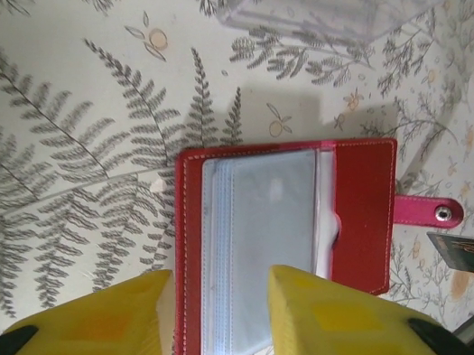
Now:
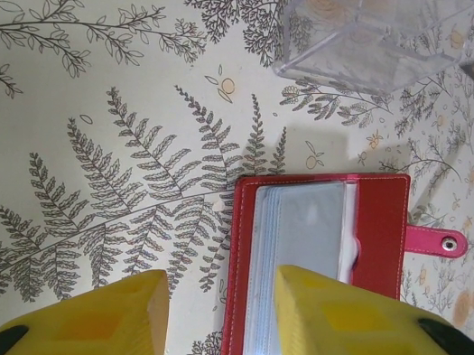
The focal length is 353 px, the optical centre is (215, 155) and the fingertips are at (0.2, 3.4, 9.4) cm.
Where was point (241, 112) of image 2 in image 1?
[179, 71]
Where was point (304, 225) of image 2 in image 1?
[267, 202]
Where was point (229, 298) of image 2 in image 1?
[179, 292]
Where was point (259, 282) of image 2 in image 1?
[214, 272]
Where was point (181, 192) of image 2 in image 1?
[106, 172]
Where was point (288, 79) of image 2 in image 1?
[238, 29]
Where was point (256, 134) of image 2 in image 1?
[201, 97]
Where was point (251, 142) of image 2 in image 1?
[195, 107]
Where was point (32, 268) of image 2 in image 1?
out of view
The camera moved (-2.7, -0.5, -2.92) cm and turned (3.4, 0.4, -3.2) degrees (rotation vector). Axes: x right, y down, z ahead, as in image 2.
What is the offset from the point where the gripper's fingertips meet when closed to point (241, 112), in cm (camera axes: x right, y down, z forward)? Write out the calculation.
Same point in image 1: (179, 71)
Lens distortion: small
With the camera's turn undone = (179, 71) rotated by (-3.4, -0.4, 3.2) degrees = (181, 91)
Disparity in x = 181 - 241 = -60 px
Pixels from centre = 181 - 215 = -34 px
Depth = (focal length * move right - pixels from centre * move ahead) / disparity = (353 * (-2.7) - (-34) * (-2.92)) / (-60) = (-953.1 - 99.28) / (-60) = -1052.38 / (-60) = 17.5 cm
Right of the camera = (x - centre x) * depth / focal length = (241 - 215) * 17.5 / 353 = 1.3 cm
Down from the camera = (y - centre y) * depth / focal length = (112 - 155) * 17.5 / 353 = -2.1 cm
From the fingertips = (right, down, depth) - fingertips = (1.3, -2.1, 17.5) - (0.2, 3.4, 9.4) = (1.1, -5.5, 8.1) cm
Would the fingertips close on that exact spot? no
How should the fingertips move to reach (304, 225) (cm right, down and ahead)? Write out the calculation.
Same point in image 1: (267, 202)
Lens distortion: small
With the camera's turn undone = (267, 202) rotated by (-3.4, -0.4, 3.2) degrees = (262, 226)
Disparity in x = 262 - 304 = -42 px
Pixels from centre = 262 - 215 = 47 px
Depth = (focal length * move right - pixels from centre * move ahead) / disparity = (353 * (-2.7) - 47 * (-2.92)) / (-42) = (-953.1 - (-137.24)) / (-42) = -815.86 / (-42) = 19.4 cm
Right of the camera = (x - centre x) * depth / focal length = (304 - 215) * 19.4 / 353 = 4.9 cm
Down from the camera = (y - centre y) * depth / focal length = (225 - 155) * 19.4 / 353 = 3.8 cm
From the fingertips = (right, down, depth) - fingertips = (4.9, 3.8, 19.4) - (0.2, 3.4, 9.4) = (4.7, 0.4, 10.0) cm
Would the fingertips close on that exact spot? no
